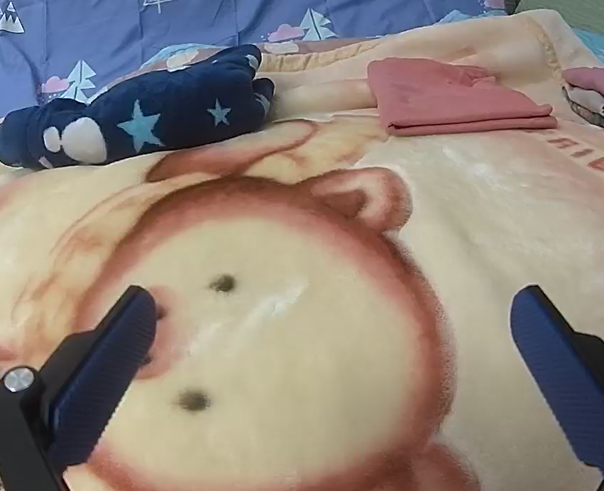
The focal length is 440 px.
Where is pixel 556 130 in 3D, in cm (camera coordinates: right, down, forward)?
(27.5, -11.4, 40.2)

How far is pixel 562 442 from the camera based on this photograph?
0.618ft

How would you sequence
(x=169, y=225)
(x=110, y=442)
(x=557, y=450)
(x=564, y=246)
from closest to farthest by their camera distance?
(x=557, y=450) → (x=110, y=442) → (x=564, y=246) → (x=169, y=225)

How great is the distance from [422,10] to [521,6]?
0.345 metres

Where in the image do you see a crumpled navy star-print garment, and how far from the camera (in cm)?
[132, 119], 44.4 cm

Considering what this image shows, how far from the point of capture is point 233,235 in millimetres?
343

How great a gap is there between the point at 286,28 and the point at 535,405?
100.3 cm

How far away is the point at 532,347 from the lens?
0.099 metres

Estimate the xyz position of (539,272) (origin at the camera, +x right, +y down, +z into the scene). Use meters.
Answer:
(0.162, 0.024, 0.269)

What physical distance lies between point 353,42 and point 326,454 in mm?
757

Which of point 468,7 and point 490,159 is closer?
point 490,159

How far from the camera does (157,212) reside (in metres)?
0.371

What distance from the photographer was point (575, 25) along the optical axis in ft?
2.687

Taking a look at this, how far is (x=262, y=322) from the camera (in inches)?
11.06

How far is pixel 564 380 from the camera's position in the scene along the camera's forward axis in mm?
81

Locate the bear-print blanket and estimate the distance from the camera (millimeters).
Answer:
[302, 423], 226 millimeters

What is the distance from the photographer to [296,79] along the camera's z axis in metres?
0.649

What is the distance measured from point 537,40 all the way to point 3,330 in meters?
0.862

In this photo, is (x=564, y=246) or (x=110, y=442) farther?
(x=564, y=246)
